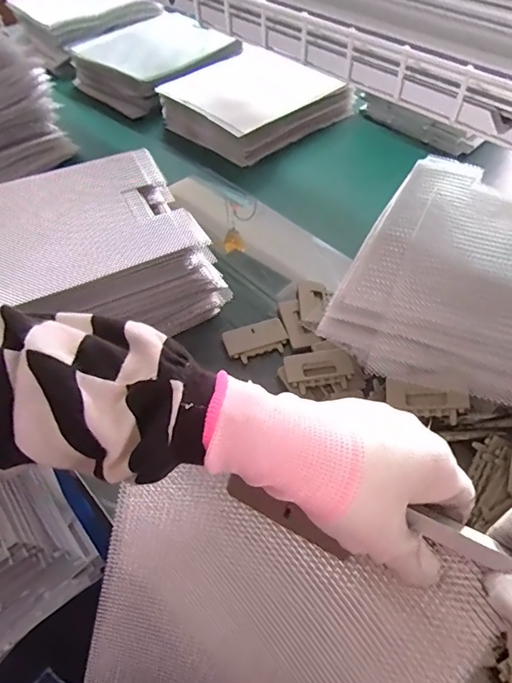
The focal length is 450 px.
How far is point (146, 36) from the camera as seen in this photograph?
3.530ft

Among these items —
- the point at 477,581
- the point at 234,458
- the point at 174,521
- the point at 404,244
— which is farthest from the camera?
the point at 404,244

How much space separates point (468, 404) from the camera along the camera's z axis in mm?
475

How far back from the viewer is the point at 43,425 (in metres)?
0.21

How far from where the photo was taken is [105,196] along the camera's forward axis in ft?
2.02

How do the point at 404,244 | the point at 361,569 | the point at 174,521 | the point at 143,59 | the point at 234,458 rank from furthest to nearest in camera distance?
the point at 143,59 > the point at 404,244 > the point at 174,521 > the point at 361,569 > the point at 234,458

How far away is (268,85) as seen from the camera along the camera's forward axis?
3.363 feet

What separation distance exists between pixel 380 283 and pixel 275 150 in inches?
21.12

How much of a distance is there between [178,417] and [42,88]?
2.872 ft

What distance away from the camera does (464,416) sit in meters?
0.48

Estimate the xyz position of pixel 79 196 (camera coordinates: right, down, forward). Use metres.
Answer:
(-0.242, -0.197, 0.612)

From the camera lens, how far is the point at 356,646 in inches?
12.53

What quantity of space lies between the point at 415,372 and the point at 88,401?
1.322 ft

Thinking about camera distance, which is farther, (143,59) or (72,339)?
(143,59)

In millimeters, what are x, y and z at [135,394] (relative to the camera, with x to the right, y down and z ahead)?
(-55, 24, 206)

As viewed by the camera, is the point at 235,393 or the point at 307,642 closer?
the point at 235,393

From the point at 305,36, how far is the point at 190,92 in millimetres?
716

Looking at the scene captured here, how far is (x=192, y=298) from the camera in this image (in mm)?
593

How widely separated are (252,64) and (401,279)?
29.25 inches

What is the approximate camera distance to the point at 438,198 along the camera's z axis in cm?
63.5

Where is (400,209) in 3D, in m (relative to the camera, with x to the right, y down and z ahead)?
(0.201, -0.184, 0.623)

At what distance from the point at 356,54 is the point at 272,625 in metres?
0.43

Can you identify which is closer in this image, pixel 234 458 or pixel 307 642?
pixel 234 458
